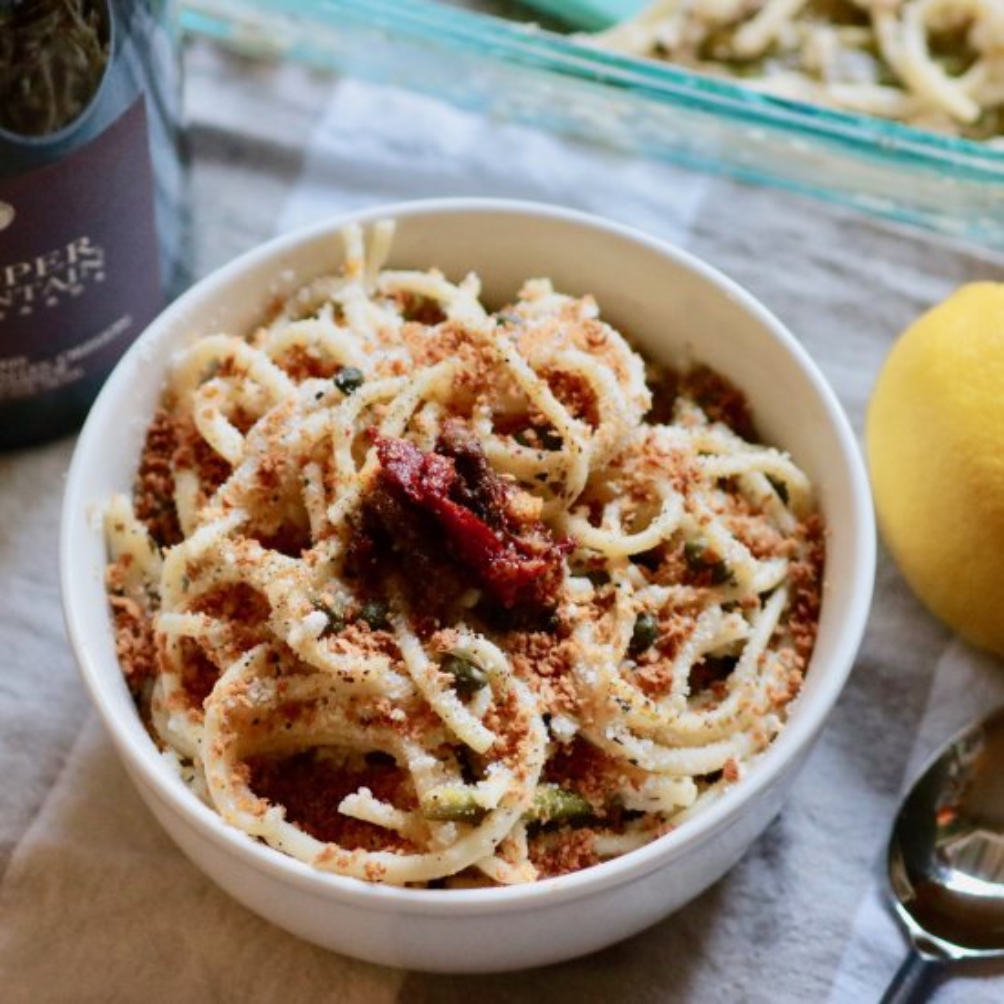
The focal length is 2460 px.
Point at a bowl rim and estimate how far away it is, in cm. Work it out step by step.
Location: (552, 888)
Edge pixels: (64, 619), (869, 575)
Span in the image = sqrt((869 - 64)**2 + (619 - 575)**2) = 806 px
True span ~ 13.6 cm
Depth = focal length * true span / span in the image = 2460 * 13.6 / 806 = 41.5 cm
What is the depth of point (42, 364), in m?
0.51
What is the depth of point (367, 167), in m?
0.60
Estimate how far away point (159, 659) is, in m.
0.44
